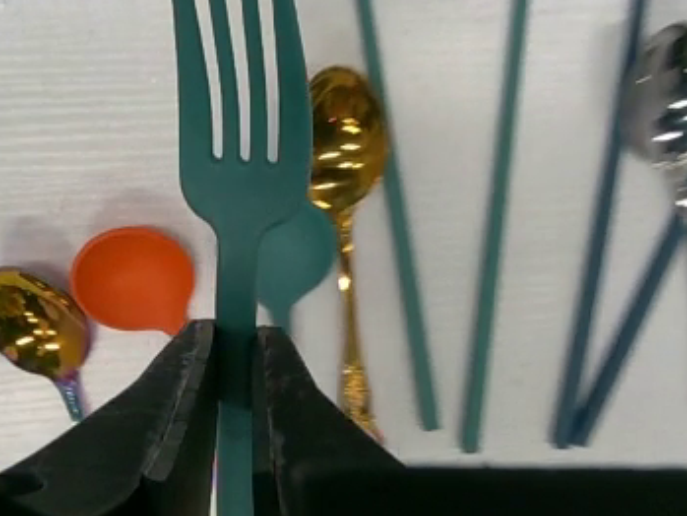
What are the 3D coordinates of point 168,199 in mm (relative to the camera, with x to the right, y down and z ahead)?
(-61, -20, 262)

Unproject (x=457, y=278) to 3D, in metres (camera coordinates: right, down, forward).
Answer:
(0.041, 0.008, 0.289)

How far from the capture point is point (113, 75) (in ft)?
0.807

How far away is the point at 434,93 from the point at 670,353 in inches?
5.60

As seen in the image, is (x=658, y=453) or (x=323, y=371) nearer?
(x=323, y=371)

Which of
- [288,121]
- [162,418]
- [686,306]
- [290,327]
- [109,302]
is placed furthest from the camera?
[686,306]

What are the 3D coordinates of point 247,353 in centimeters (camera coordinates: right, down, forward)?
(-1.7, 1.7, 13.5)

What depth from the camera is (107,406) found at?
0.097m

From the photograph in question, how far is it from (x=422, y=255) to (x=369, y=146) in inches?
2.07

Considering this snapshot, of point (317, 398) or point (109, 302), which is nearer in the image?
point (317, 398)

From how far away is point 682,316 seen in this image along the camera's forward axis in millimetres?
309

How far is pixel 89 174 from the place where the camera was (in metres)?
0.254

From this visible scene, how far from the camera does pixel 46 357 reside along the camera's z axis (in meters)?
0.255

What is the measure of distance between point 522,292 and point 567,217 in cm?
3.2

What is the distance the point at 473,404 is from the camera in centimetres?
30.4

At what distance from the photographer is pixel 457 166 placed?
0.276 m

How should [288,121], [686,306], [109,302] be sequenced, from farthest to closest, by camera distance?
[686,306] > [109,302] > [288,121]

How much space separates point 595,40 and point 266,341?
0.194 m

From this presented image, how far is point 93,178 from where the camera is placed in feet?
0.837

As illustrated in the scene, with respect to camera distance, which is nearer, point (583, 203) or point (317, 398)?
point (317, 398)

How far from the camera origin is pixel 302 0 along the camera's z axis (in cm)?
25.0

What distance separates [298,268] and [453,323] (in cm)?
6.7

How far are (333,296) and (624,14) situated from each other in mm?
139
